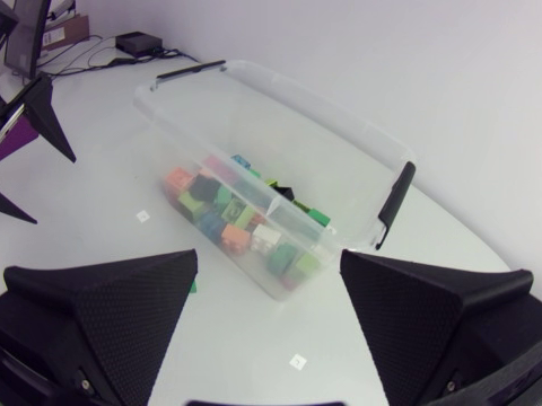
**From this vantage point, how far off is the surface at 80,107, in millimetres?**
484 millimetres

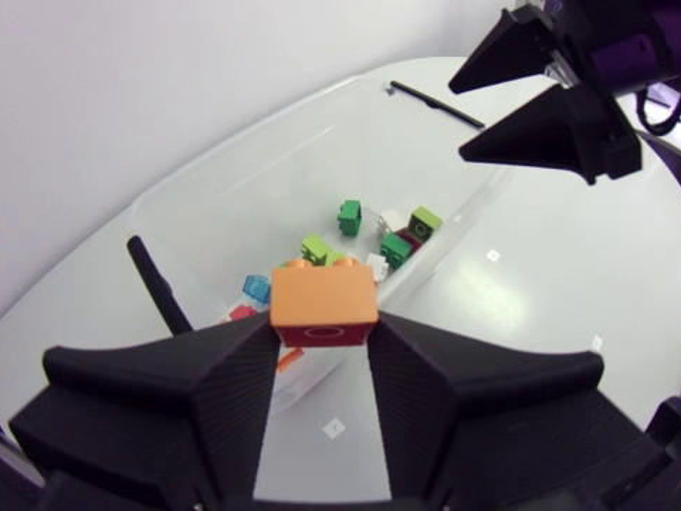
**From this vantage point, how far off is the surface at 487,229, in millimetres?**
408 millimetres

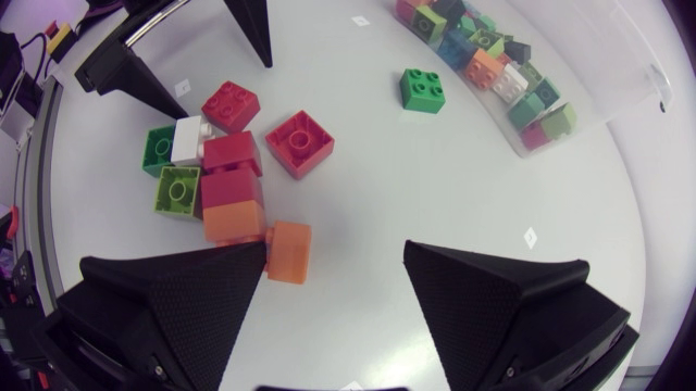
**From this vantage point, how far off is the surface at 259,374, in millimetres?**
121 millimetres

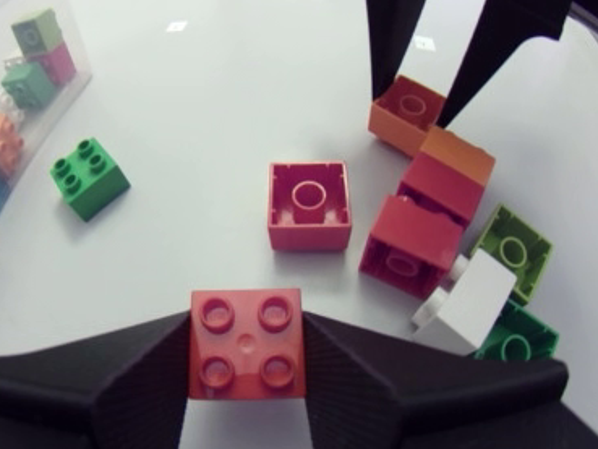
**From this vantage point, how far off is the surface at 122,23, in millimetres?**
275 millimetres

